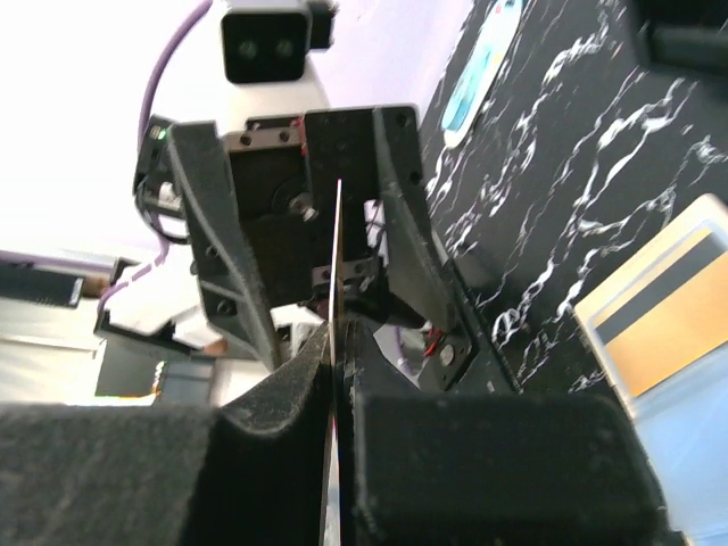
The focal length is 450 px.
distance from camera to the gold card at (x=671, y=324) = 23.6 centimetres
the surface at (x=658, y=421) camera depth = 23.4 centimetres
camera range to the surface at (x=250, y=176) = 22.7 centimetres
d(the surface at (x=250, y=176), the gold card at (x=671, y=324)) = 23.4 centimetres
